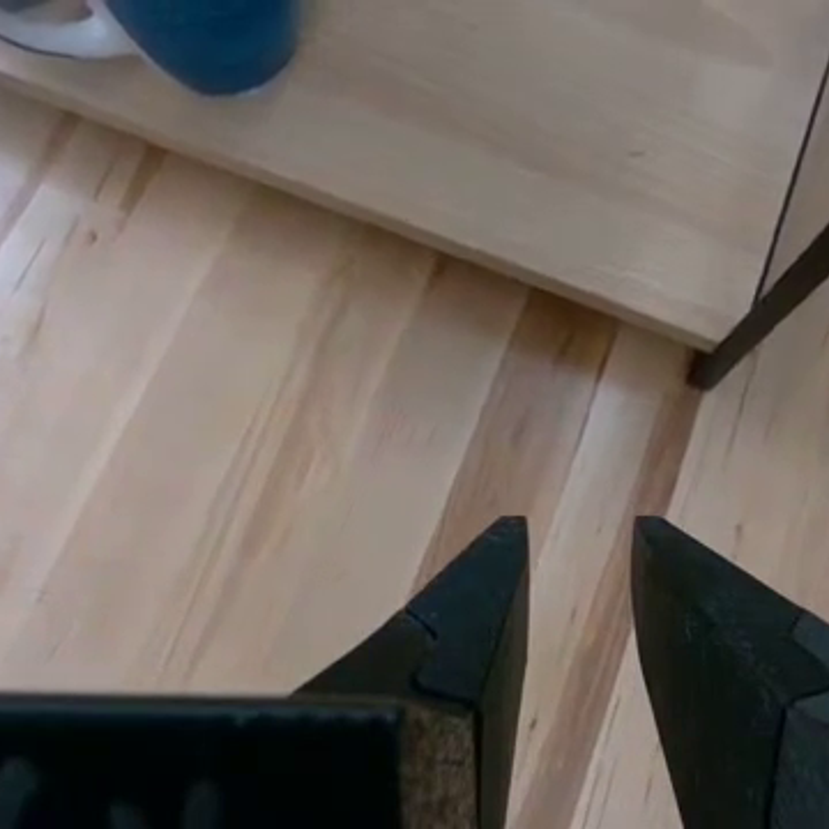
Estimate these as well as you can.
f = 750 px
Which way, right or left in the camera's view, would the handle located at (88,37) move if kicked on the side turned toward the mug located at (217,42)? left
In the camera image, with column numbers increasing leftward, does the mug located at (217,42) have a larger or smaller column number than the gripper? larger
